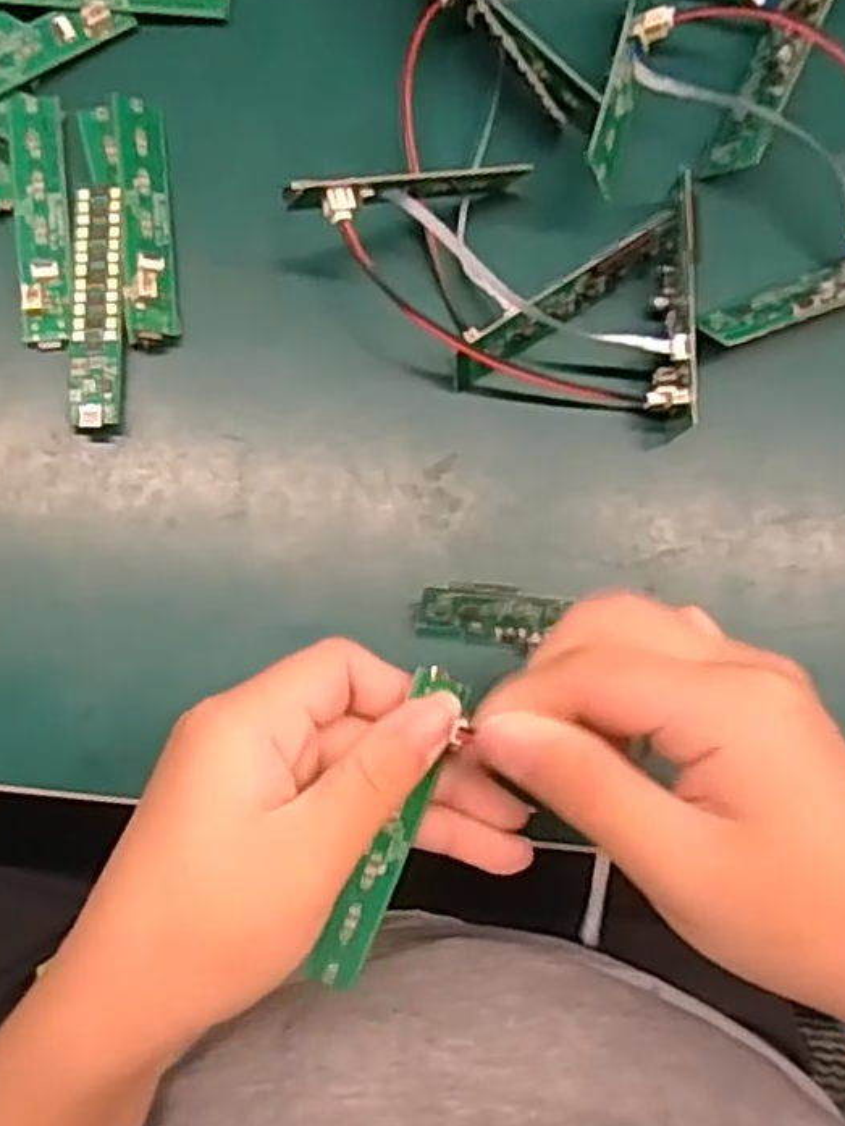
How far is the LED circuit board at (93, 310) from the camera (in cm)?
32.9
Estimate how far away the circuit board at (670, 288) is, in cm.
32.1
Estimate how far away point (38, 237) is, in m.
0.33
